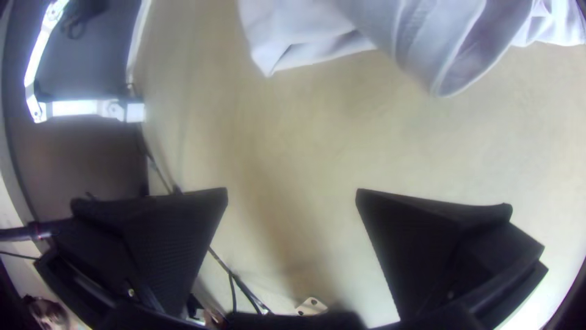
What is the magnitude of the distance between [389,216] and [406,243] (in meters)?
0.01

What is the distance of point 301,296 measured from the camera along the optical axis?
0.20 m

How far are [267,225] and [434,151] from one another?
0.585ft

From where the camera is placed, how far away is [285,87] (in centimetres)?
18.3

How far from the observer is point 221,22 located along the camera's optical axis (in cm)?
23.4

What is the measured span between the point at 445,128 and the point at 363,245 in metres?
0.11

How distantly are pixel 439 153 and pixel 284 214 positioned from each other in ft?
0.49

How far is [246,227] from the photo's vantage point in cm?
23.8

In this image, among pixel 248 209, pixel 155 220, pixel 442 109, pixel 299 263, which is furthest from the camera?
pixel 248 209

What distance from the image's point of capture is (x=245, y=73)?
0.695ft

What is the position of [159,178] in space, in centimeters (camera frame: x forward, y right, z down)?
(44.3, -33.6, 9.7)

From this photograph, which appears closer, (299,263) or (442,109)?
(442,109)

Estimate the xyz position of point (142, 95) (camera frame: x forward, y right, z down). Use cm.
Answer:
(50.5, -45.7, -13.6)

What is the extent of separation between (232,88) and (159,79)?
0.989 ft

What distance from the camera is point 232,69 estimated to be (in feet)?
0.73

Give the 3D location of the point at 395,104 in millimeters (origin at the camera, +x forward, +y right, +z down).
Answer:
(129, 68, -24)

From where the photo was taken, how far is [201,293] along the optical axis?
0.42 meters

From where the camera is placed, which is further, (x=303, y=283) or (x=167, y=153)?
(x=167, y=153)

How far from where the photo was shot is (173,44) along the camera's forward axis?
33.7 centimetres

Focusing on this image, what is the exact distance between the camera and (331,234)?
0.17m

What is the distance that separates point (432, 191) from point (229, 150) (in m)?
0.21

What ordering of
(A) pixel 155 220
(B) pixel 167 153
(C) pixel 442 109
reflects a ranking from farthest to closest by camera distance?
(B) pixel 167 153, (C) pixel 442 109, (A) pixel 155 220

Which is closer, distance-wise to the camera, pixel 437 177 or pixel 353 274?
pixel 437 177
